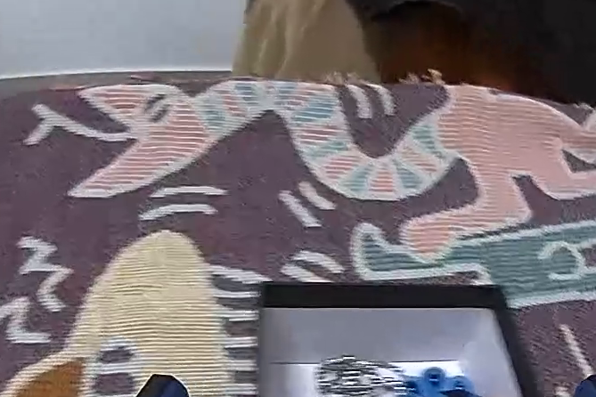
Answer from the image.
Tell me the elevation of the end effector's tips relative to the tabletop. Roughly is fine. The drop is 108 millimetres.
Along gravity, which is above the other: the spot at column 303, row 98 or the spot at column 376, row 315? The spot at column 376, row 315 is higher.
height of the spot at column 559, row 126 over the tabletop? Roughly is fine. Its height is 17 millimetres.
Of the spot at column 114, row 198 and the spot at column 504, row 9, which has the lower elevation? The spot at column 114, row 198 is lower.
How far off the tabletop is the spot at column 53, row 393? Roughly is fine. Its height is 0 millimetres.
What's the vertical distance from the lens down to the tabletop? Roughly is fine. The camera is at 222 millimetres.
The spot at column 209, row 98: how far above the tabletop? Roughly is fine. It's 17 millimetres up.
